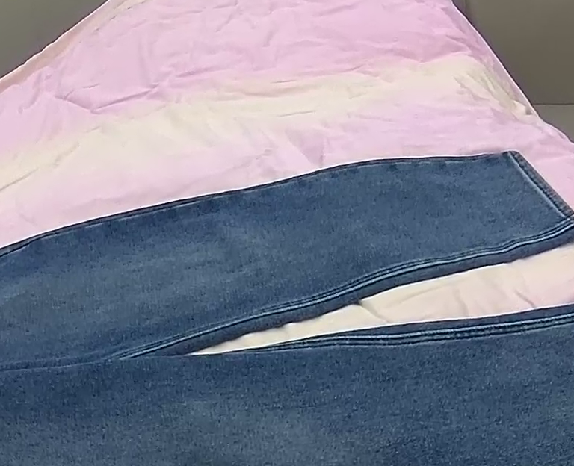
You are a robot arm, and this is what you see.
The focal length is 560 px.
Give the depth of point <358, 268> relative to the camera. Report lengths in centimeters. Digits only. 51.7
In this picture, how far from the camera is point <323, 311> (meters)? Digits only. 0.480
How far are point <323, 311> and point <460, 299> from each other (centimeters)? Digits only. 12.0
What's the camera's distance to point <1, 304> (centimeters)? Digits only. 54.0
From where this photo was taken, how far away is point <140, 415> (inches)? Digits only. 15.3
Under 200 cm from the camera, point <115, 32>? yes
